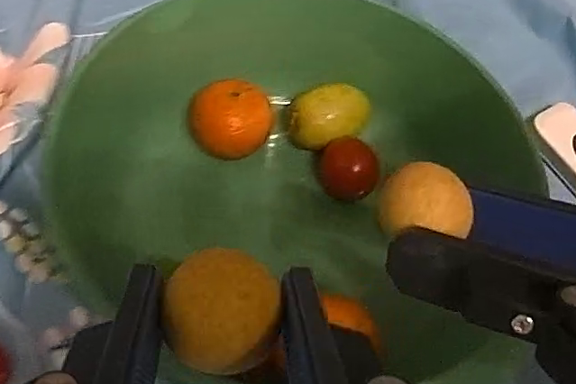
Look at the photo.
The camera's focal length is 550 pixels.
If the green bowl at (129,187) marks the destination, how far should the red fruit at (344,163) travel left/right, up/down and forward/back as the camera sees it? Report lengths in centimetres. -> Left: 10.5 centimeters, down: 1.2 centimeters, back: 0.5 centimeters.
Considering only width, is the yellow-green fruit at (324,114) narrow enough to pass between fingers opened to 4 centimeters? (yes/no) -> Yes.
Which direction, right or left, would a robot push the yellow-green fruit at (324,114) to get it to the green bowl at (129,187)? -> Left.
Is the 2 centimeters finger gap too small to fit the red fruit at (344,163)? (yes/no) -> Yes.
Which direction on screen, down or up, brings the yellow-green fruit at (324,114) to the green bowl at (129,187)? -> Down.
